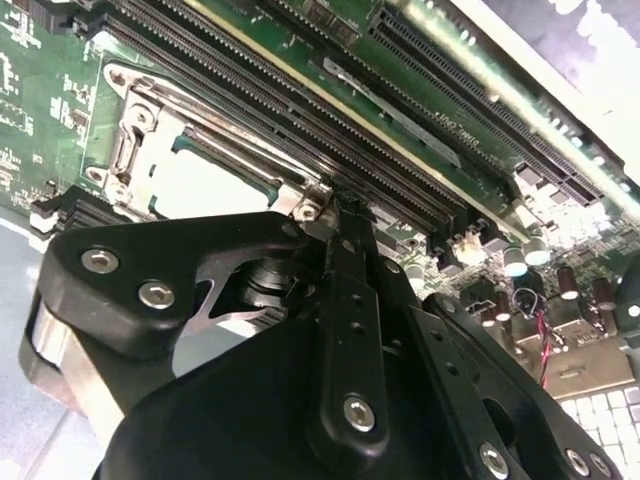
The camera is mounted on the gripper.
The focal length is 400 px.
### Range to the spot at pixel [282, 452]?
A) 30mm
B) 58mm
C) 223mm
D) 114mm
B

### In three-dimensional space, how far apart are the cover near [131, 131] and the thin metal lever near [231, 135]?
A) 38mm
B) 78mm
A

### Say whether the spot at pixel [159, 262] sits closer to the lens than the cover near [131, 131] does.
A) No
B) Yes
B

### How far is the cpu near [205, 180] from where the picture was taken?
A) 107mm
B) 152mm
B

